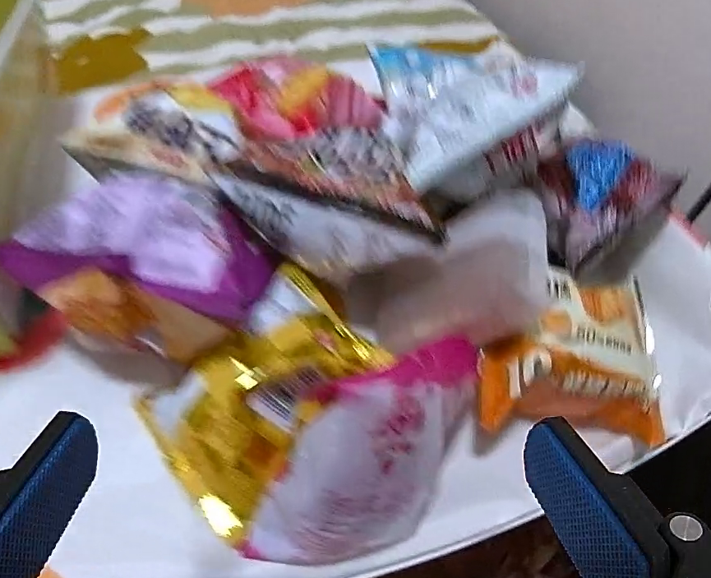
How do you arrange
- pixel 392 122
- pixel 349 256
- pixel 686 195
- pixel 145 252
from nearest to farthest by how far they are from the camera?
1. pixel 145 252
2. pixel 349 256
3. pixel 392 122
4. pixel 686 195

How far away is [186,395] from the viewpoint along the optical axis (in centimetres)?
20.3

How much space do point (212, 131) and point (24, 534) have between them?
20.8 cm

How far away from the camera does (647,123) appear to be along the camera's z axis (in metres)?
0.795

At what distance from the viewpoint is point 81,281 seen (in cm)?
19.1

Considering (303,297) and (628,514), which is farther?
(303,297)

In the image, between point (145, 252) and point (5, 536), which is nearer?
point (5, 536)

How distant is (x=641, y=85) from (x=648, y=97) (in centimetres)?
2.8

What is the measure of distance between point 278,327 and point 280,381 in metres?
0.026

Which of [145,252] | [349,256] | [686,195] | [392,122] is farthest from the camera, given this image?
[686,195]

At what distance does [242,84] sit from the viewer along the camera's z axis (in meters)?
0.309

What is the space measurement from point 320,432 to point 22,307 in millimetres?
194

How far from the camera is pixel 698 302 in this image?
265 mm

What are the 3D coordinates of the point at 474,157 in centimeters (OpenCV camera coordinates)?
(5.9, -6.4, 23.9)

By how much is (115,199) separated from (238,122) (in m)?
0.084

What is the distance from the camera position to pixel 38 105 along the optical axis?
0.989 feet

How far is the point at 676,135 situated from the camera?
73.6 cm

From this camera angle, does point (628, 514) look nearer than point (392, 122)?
Yes

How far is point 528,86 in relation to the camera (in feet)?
0.782

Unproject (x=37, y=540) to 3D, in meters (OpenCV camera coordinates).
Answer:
(-0.059, 0.048, 0.073)

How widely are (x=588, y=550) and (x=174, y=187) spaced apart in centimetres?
20.1

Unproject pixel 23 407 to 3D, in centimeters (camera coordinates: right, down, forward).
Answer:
(-16.8, 6.2, 21.3)

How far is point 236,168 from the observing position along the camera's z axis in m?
0.224
